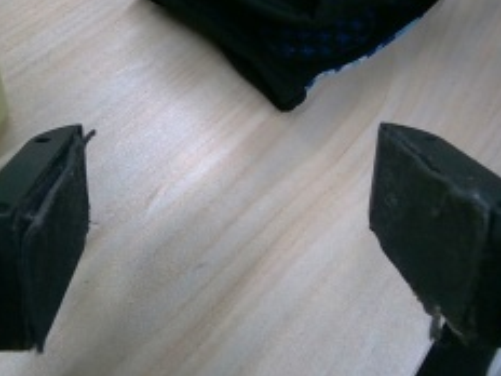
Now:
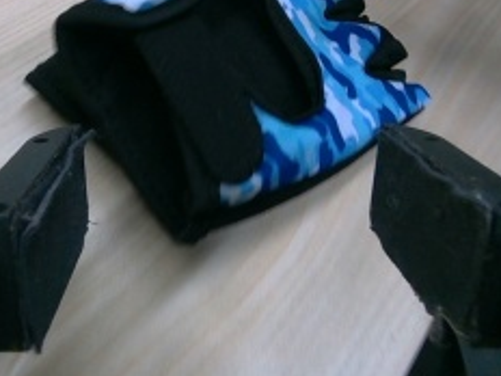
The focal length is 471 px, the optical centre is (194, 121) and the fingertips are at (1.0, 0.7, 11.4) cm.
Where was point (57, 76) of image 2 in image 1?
out of view
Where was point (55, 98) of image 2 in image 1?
out of view
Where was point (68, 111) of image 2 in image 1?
[174, 2]
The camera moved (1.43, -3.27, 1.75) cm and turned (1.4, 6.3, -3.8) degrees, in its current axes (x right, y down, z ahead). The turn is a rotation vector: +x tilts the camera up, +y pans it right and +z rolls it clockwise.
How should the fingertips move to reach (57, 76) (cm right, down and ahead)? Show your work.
Same point in image 1: out of view, so can't triangulate
Depth by eye ≈ 13.4 cm
Right of the camera = (x - centre x) × depth / focal length = (57 - 194) × 13.4 / 471 = -3.9 cm
Down from the camera = (y - centre y) × depth / focal length = (76 - 121) × 13.4 / 471 = -1.3 cm
From the fingertips = (right, down, depth) - fingertips = (-3.9, -1.3, 13.4) - (1.0, 0.7, 11.4) = (-4.9, -2.0, 2.0) cm
Between the fingers? no
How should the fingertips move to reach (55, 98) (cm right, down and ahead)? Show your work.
Same point in image 1: out of view, so can't triangulate
Depth by eye ≈ 13.4 cm
Right of the camera = (x - centre x) × depth / focal length = (55 - 194) × 13.4 / 471 = -4.0 cm
Down from the camera = (y - centre y) × depth / focal length = (98 - 121) × 13.4 / 471 = -0.7 cm
From the fingertips = (right, down, depth) - fingertips = (-4.0, -0.7, 13.4) - (1.0, 0.7, 11.4) = (-5.0, -1.4, 2.0) cm
Between the fingers? no
